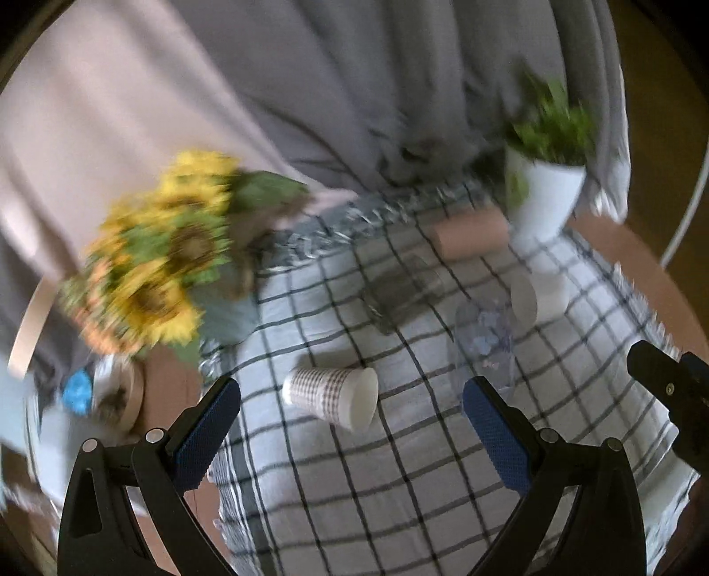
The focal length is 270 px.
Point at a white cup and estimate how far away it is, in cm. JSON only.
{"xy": [343, 397], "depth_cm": 25.4}
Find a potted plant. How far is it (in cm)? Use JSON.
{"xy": [550, 146], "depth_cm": 25.1}
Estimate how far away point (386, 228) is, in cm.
47.2
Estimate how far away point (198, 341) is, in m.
0.242
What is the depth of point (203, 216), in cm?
22.4
